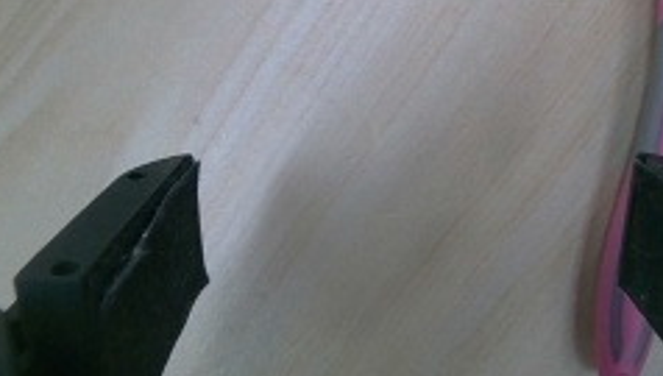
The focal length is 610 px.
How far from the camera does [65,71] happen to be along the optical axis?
144 millimetres

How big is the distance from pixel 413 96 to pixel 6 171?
0.098 m

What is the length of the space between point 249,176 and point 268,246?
0.017 m

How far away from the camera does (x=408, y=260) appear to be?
0.141m

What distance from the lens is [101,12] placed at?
14.3 cm

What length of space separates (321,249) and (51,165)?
6.7cm

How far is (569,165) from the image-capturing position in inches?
5.43

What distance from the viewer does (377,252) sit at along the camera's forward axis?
0.142 m

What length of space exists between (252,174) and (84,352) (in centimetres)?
7.8

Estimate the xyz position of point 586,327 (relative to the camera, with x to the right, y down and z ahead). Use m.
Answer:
(0.059, 0.032, 0.139)

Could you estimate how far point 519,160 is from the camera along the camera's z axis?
0.455ft

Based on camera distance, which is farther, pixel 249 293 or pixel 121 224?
pixel 249 293

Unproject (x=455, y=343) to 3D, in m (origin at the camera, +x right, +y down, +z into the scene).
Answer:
(0.029, 0.036, 0.142)

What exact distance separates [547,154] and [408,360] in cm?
5.8

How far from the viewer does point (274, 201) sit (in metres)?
0.143

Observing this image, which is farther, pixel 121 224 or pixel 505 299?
pixel 505 299

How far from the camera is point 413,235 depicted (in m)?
0.141

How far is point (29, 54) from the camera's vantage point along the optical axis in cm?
14.5

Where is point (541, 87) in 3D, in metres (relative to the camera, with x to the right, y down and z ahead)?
(0.049, -0.023, 0.137)

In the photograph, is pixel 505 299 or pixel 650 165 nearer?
pixel 650 165
